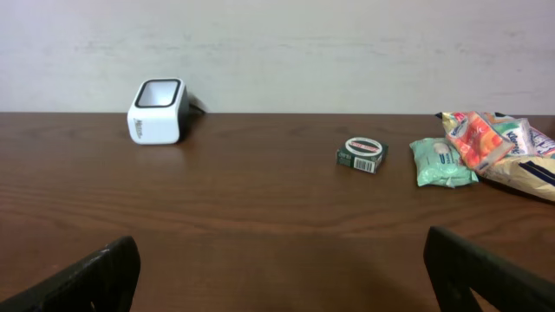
Which way, and how far, should the hand shift sideways to be centered on the small dark green box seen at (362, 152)? (in millimeters)
Answer:
131 mm right
The pale green packet seen at (442, 170) within 200 mm of the fingers' ends? True or false?
Answer:
false
Is the target, the colourful snack bag seen at (480, 144), left or right of where the fingers are?
Answer:
right
how far forward must the claw go to be level with the colourful snack bag seen at (480, 144)
(in millimeters)
Answer:
263 mm
